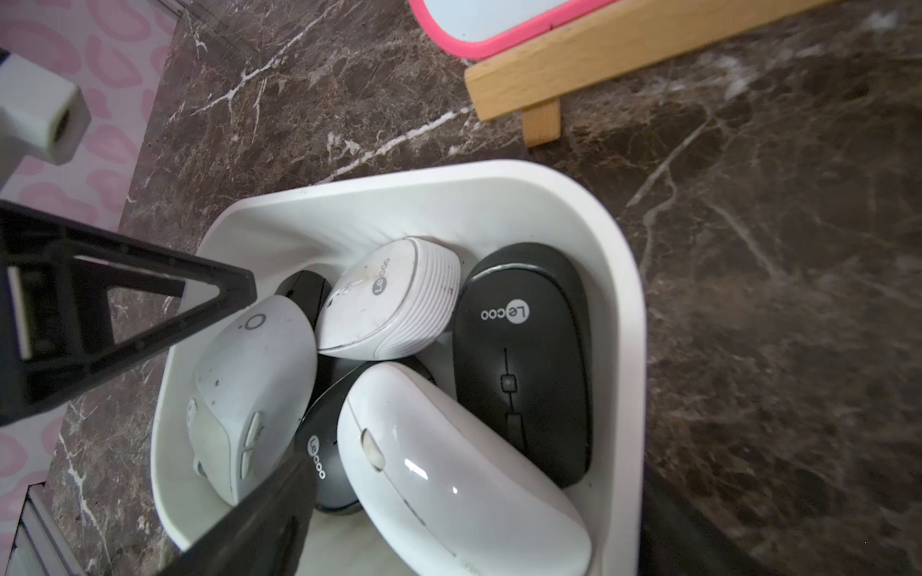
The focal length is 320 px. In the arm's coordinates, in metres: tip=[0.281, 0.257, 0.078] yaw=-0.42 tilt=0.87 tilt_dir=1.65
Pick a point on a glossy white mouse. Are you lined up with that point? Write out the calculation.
Glossy white mouse: pixel (450, 474)
Where the gripper would land, going straight down: (461, 472)
Error right in the picture ~ -0.003 m
Error up in the picture ~ 0.000 m
Picture right, in the arm's axes = (cos(yaw), sin(yaw)) = (cos(-0.42), sin(-0.42)) = (0.913, -0.408)
Picture up, in the arm's axes = (-sin(yaw), cos(yaw)) = (0.408, 0.913)
Move = error right * picture right + error up * picture up = -0.003 * (0.913, -0.408) + 0.000 * (0.408, 0.913) = (-0.003, 0.001) m
Goal = tip + move = (0.281, 0.257) + (-0.003, 0.001) = (0.278, 0.258) m
Distance to move = sqrt((-0.003)**2 + 0.001**2) = 0.003 m
Lined up (within 0.02 m)? 0.003 < 0.02, so yes
